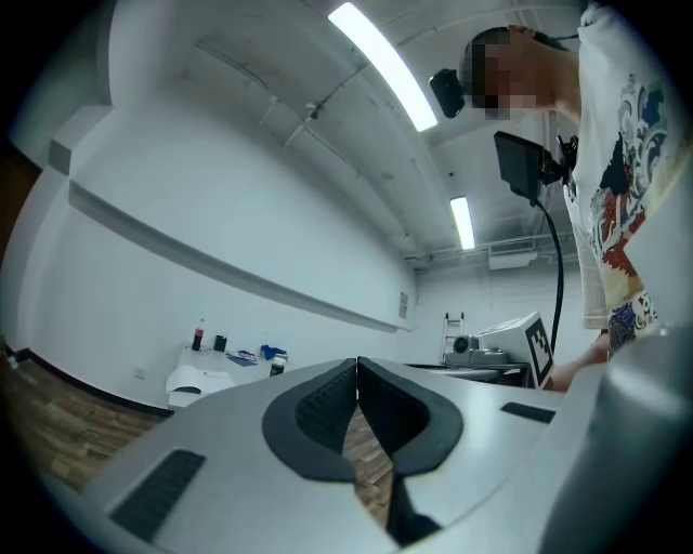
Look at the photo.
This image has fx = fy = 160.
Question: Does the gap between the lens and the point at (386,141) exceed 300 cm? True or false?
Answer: false

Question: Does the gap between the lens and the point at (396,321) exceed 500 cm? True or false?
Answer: false

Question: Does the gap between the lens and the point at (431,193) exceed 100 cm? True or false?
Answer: true

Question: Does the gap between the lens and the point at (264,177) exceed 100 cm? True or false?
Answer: true

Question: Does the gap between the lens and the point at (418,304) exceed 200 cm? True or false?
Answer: true

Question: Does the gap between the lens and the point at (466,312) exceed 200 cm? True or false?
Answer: true

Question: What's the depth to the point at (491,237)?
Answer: ~281 cm

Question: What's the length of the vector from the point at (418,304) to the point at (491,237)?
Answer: ~231 cm

